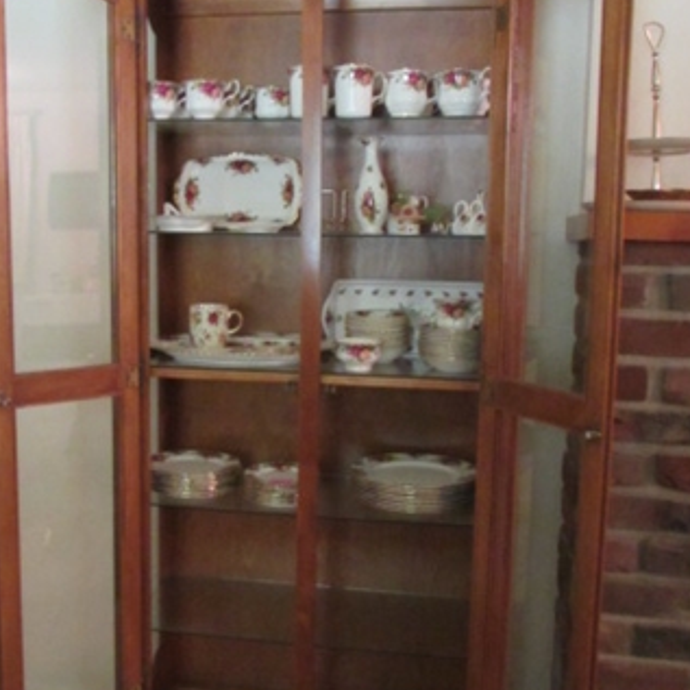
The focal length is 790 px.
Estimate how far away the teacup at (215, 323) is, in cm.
180.6
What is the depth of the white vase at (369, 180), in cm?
171.8
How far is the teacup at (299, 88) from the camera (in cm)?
167.0
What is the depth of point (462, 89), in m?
1.63
